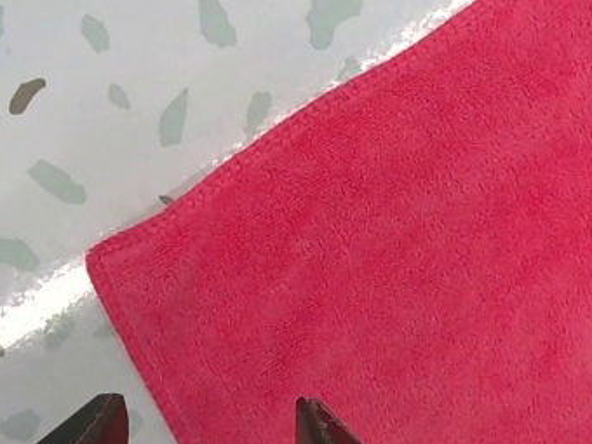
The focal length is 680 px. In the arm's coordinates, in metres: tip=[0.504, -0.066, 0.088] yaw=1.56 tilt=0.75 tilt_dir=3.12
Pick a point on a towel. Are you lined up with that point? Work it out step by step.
Towel: pixel (511, 249)
Going straight down, the gripper lands at: (214, 354)
Error right in the picture: about 0.097 m
Error up in the picture: about 0.034 m
Picture right, in the arm's axes = (cos(yaw), sin(yaw)) = (cos(1.56), sin(1.56)) = (0.011, 1.000)
Picture up, in the arm's axes = (-sin(yaw), cos(yaw)) = (-1.000, 0.011)
Move = error right * picture right + error up * picture up = 0.097 * (0.011, 1.000) + 0.034 * (-1.000, 0.011) = (-0.033, 0.097) m
Goal = tip + move = (0.504, -0.066) + (-0.033, 0.097) = (0.471, 0.031) m
Length of the move = sqrt((-0.033)^2 + 0.097^2) = 0.102 m
Lined up (within 0.02 m)? 0.102 >= 0.02, so no
